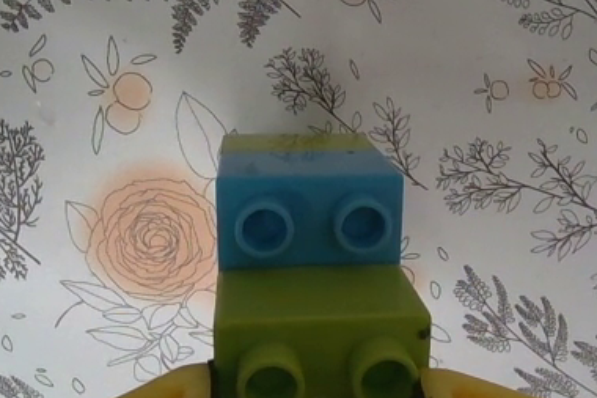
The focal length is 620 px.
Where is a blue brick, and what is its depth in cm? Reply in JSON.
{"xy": [327, 206], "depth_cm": 10.2}
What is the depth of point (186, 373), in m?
0.086
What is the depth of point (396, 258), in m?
0.105
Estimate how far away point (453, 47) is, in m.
0.177
